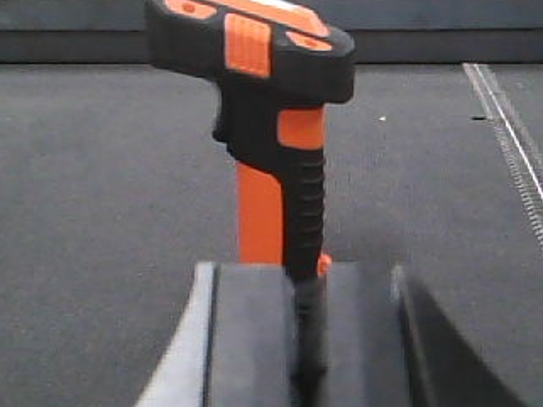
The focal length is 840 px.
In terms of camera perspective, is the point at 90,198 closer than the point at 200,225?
No

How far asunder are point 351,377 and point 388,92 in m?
0.776

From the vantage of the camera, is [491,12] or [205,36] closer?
[205,36]

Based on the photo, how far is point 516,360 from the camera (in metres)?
0.415

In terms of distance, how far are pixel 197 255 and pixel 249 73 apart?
0.185 meters

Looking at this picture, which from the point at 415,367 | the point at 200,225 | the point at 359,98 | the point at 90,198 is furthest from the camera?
the point at 359,98

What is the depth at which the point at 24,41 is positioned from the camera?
100.8 centimetres

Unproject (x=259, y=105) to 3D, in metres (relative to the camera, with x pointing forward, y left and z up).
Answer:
(0.386, 0.006, 0.045)

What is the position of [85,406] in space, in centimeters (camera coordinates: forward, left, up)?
(39.6, 8.3, -9.0)

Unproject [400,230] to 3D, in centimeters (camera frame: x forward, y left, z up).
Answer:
(55.3, -8.4, -1.8)

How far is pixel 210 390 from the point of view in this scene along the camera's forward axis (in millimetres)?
93

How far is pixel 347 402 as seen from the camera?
0.092 m

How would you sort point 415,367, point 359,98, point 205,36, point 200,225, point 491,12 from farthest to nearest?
point 491,12 > point 359,98 > point 200,225 > point 205,36 > point 415,367

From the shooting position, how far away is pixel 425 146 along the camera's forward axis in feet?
2.288

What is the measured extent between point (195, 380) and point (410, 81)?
817mm

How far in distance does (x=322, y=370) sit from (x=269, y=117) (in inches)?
11.75

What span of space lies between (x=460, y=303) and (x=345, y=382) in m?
0.385

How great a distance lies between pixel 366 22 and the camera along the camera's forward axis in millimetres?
950

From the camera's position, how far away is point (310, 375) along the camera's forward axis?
3.77 inches

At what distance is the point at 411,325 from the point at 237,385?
2.3cm

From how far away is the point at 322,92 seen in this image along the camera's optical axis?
0.377m

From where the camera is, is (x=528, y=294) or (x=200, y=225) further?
(x=200, y=225)

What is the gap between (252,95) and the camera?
38.3 centimetres
